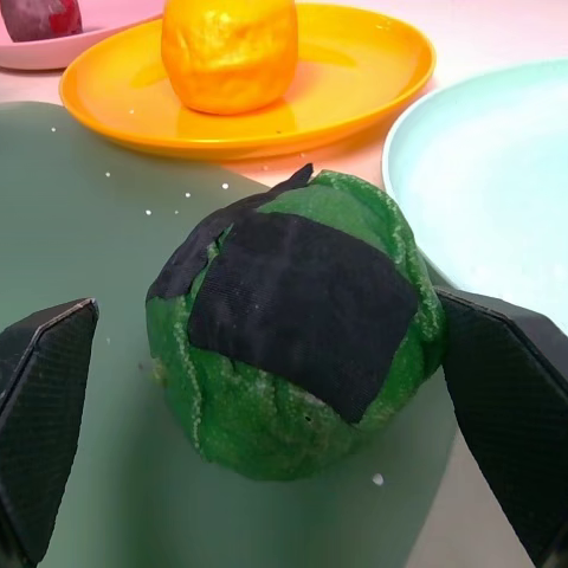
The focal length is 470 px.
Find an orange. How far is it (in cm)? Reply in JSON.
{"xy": [227, 50], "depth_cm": 20.9}
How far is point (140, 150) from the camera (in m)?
0.211
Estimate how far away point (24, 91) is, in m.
0.302
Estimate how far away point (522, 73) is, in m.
0.205
